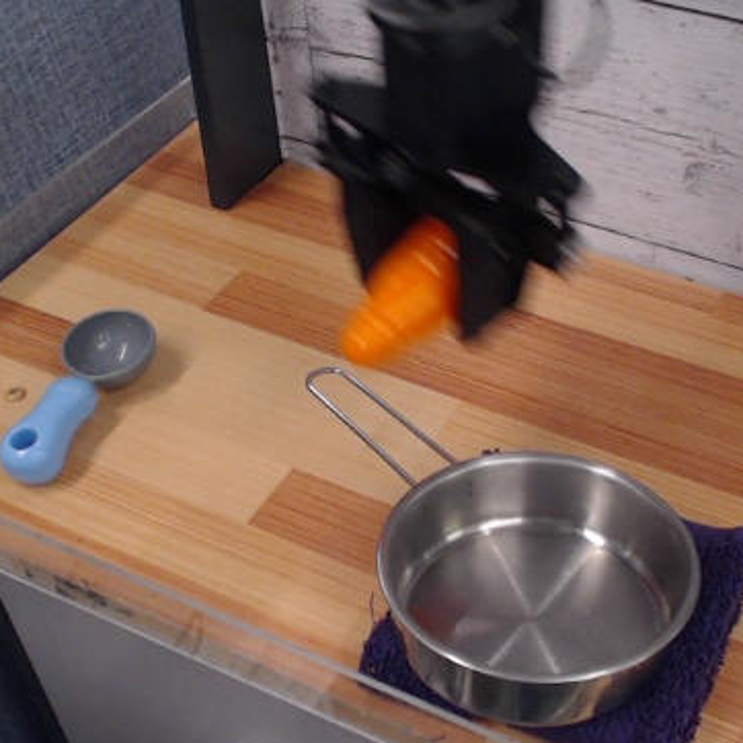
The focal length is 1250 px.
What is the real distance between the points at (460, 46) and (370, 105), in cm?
5.6
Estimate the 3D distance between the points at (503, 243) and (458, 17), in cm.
6.9
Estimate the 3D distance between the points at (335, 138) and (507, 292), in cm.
7.6
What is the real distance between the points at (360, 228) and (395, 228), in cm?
1.4
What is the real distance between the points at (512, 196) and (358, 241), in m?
0.06
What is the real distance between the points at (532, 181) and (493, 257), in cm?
2.7
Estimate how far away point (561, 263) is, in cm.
37.4
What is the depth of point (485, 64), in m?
0.36
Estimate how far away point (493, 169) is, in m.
0.37
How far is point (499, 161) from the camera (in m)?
0.37
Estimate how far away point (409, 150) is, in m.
0.37
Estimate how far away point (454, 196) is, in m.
0.39
